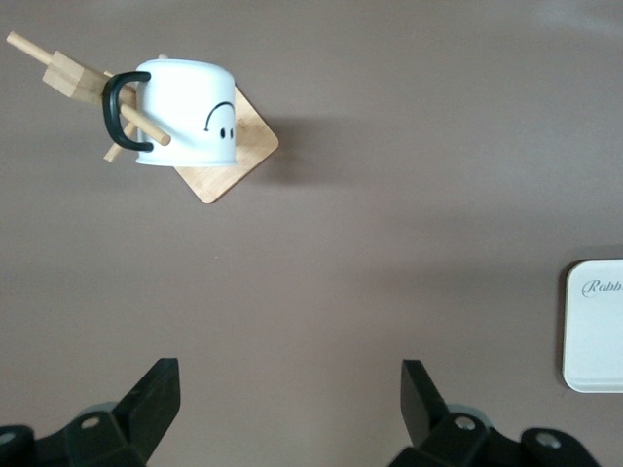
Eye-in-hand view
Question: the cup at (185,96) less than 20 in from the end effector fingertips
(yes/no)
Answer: yes

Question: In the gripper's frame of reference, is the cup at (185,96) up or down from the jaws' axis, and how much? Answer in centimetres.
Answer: 16.5 cm up

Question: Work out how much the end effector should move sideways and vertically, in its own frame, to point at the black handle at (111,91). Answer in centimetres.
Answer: 15.1 cm left, then 16.6 cm up

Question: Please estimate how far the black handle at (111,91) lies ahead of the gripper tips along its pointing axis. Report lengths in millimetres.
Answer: 148 mm

